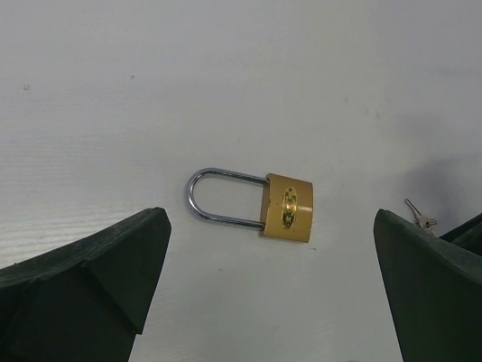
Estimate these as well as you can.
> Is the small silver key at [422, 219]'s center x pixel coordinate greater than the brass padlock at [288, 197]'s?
yes
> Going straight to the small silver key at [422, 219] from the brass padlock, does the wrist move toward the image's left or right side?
right
